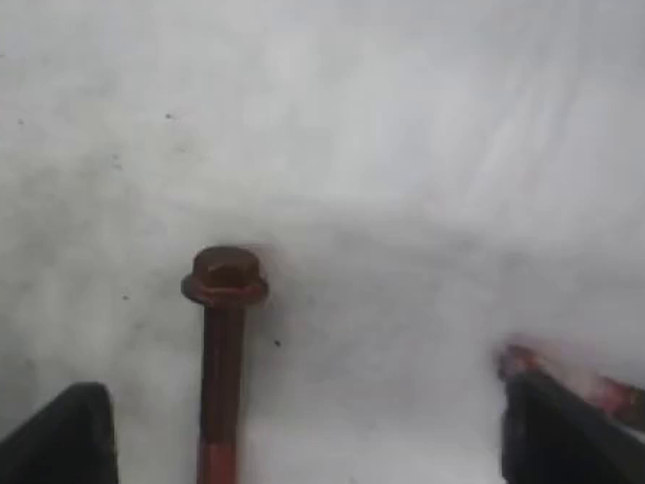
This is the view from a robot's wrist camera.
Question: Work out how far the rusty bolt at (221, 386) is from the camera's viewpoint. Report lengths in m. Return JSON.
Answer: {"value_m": 0.170}

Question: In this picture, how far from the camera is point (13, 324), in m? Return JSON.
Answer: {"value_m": 0.185}

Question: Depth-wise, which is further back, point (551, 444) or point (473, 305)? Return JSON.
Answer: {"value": "point (473, 305)"}

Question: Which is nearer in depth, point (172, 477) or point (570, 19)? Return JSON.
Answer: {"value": "point (570, 19)"}

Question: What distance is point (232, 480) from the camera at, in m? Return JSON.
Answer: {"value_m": 0.181}

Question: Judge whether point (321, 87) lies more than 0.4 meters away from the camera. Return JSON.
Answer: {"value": false}

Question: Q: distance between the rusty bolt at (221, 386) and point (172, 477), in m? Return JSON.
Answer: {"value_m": 0.041}

